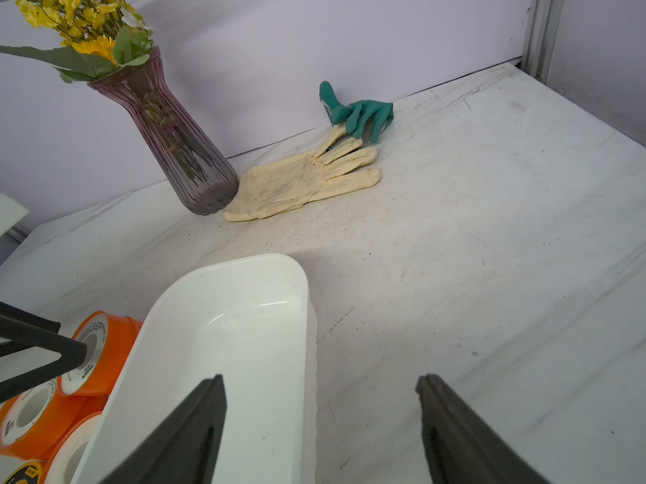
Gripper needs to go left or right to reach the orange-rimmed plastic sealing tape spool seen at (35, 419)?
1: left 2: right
1: left
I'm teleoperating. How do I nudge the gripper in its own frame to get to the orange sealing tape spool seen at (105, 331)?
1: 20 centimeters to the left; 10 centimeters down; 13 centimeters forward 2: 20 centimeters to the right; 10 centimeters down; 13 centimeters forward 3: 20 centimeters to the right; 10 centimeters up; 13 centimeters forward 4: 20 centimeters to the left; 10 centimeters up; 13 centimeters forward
1: 20 centimeters to the left; 10 centimeters down; 13 centimeters forward
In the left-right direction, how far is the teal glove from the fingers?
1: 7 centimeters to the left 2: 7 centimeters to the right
2: 7 centimeters to the right
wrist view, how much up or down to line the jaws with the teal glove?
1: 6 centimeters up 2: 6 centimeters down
1: 6 centimeters up
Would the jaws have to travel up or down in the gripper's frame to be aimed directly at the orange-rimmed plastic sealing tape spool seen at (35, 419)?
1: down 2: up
1: down
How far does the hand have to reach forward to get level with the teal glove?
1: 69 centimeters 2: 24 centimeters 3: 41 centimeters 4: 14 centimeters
3: 41 centimeters
